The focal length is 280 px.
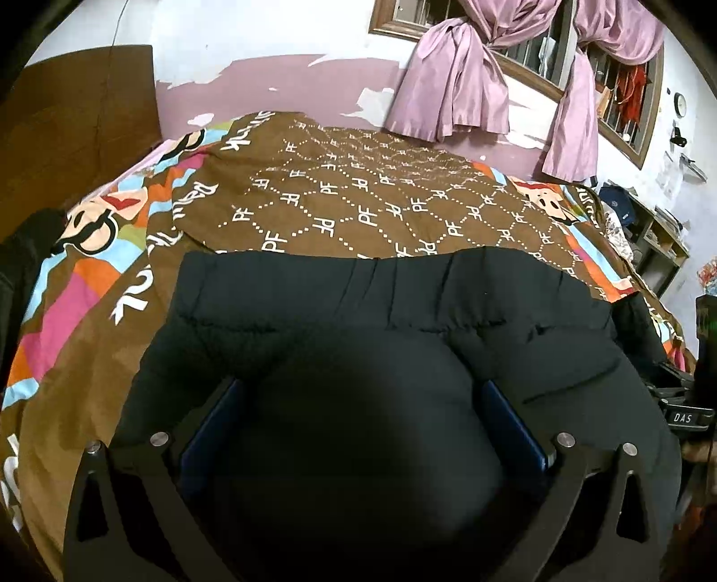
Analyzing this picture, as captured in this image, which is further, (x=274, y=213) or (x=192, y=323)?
(x=274, y=213)

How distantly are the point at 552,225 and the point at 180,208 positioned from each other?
2.241ft

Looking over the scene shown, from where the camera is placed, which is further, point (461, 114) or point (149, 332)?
point (461, 114)

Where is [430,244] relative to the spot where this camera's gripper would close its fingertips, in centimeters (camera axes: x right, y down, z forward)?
(10.3, -12.0, 25.7)

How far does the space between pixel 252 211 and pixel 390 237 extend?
179mm

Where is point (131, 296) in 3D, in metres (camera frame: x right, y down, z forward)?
(-0.250, -0.007, 0.224)

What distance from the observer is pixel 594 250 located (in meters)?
0.652

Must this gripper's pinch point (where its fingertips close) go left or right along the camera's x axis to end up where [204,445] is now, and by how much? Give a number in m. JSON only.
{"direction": "left", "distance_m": 0.051}

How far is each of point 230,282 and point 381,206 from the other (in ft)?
0.990

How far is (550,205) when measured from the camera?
79.9cm

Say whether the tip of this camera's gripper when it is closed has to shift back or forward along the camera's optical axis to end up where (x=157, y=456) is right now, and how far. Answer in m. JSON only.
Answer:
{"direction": "back", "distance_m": 0.078}

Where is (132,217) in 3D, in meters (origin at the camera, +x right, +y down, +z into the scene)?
(-0.417, -0.157, 0.357)

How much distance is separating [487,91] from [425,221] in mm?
835

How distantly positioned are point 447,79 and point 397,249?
840 millimetres

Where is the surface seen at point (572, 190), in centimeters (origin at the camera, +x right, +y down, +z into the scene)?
(96.4, -50.8, 89.3)

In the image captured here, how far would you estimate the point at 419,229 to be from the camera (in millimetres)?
395

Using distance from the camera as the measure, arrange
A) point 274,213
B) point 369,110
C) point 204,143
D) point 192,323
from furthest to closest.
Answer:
point 369,110
point 204,143
point 274,213
point 192,323

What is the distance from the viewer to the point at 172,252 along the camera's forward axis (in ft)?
0.869

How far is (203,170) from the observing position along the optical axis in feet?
1.625

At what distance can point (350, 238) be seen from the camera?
0.313 m

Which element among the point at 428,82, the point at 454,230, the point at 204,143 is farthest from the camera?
the point at 428,82

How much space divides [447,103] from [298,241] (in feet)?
2.844

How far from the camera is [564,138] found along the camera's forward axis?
2.648 feet

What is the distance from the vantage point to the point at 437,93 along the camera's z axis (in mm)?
738

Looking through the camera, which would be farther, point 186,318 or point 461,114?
point 461,114

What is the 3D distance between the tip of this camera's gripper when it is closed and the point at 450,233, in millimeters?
335

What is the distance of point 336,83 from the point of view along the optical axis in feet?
2.538
